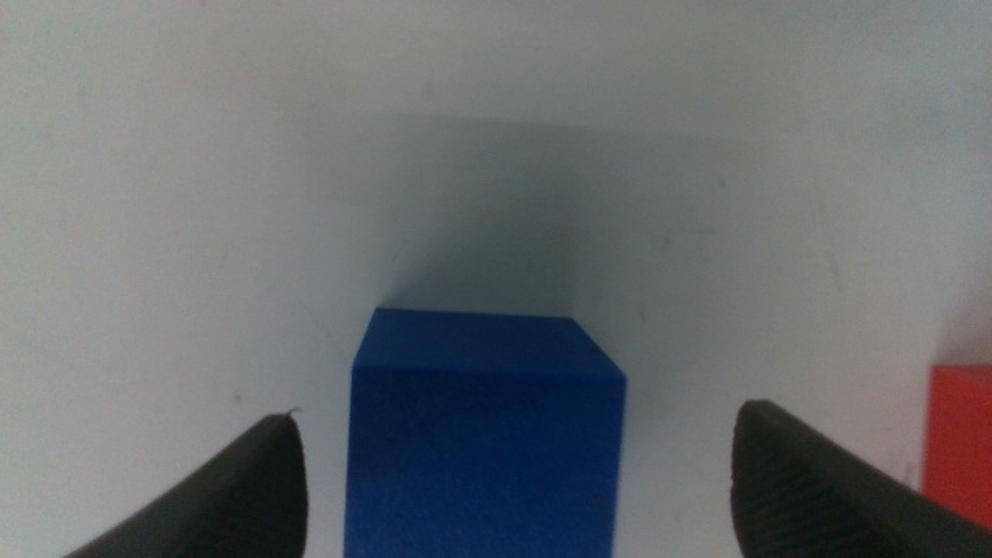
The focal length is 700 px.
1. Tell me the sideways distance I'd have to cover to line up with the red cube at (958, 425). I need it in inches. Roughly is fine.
4 to the right
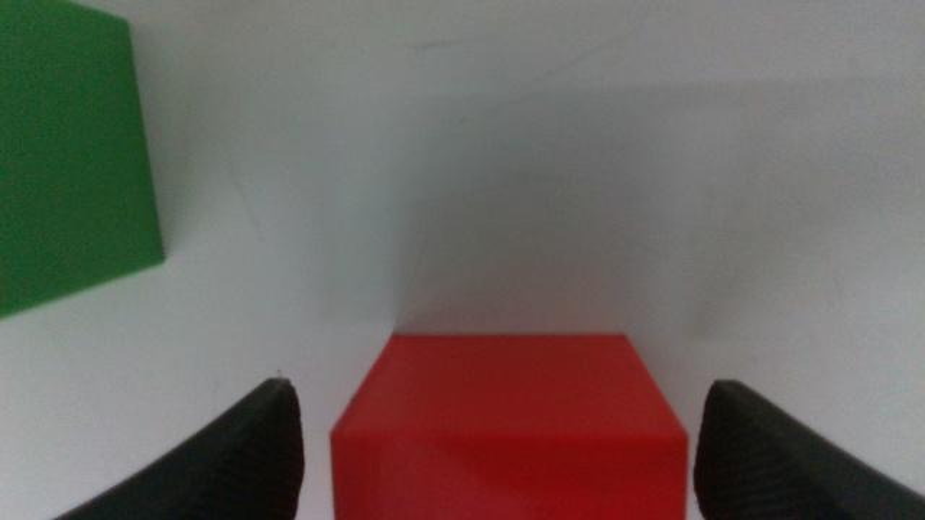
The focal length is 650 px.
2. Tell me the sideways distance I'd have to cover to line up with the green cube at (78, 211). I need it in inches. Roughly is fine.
3 to the left
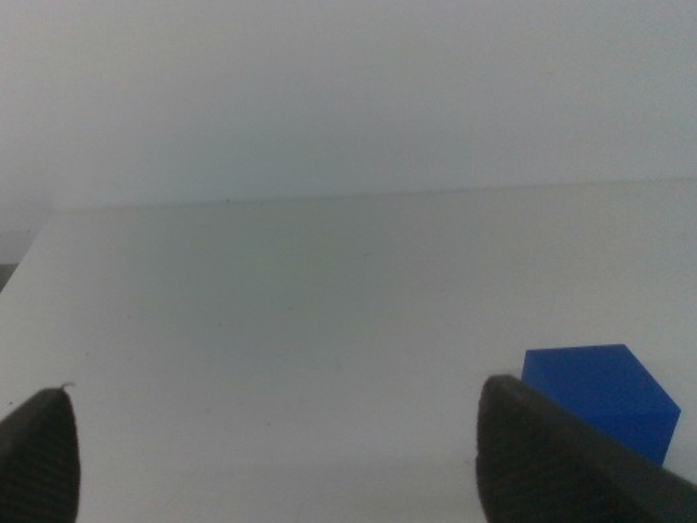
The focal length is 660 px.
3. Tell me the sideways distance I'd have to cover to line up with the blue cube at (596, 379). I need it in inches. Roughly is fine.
6 to the right
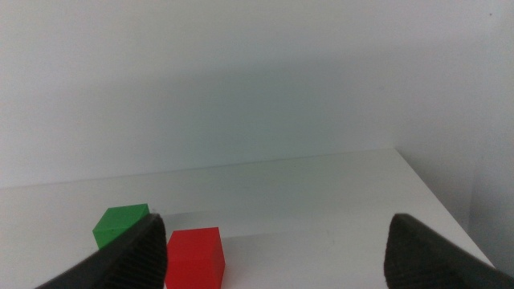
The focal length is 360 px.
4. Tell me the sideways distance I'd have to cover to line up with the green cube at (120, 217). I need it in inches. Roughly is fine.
7 to the left
